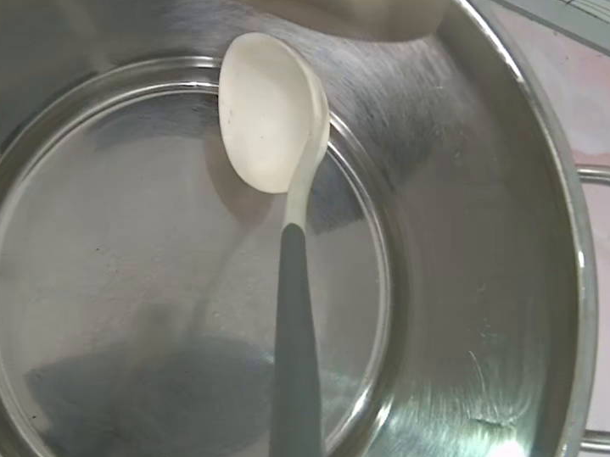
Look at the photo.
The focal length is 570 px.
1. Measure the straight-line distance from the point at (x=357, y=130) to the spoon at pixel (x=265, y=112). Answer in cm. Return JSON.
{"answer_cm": 7.4}
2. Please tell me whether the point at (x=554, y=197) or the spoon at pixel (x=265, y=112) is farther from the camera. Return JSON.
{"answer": "spoon at pixel (x=265, y=112)"}
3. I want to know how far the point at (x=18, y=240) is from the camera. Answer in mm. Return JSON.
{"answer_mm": 316}
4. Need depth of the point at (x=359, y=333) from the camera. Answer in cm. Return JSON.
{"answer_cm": 36.0}
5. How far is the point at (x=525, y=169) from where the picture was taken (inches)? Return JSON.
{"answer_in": 9.2}
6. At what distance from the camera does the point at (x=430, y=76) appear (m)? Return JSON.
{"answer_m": 0.258}
